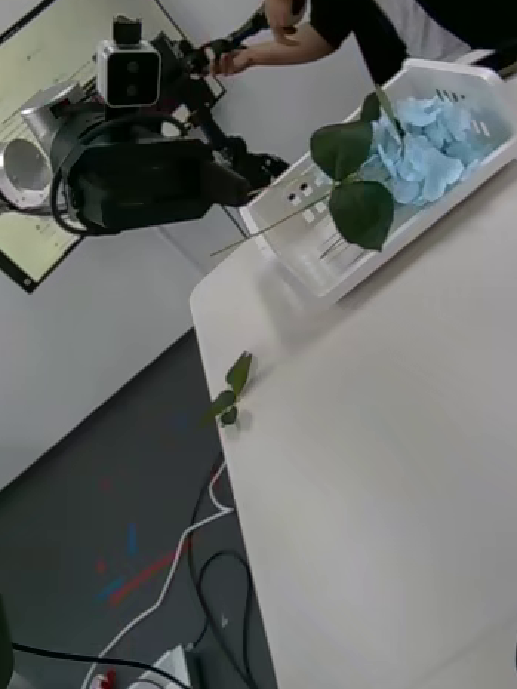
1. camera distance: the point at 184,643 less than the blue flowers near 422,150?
No.
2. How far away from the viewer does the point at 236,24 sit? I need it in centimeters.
It's roughly 224.0 centimeters from the lens.
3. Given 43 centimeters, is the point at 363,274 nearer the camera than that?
No.
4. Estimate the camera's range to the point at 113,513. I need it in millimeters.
Its depth is about 2263 millimeters.
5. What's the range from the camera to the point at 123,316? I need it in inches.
I'd say 106.2 inches.
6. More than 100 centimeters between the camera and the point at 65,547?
Yes.
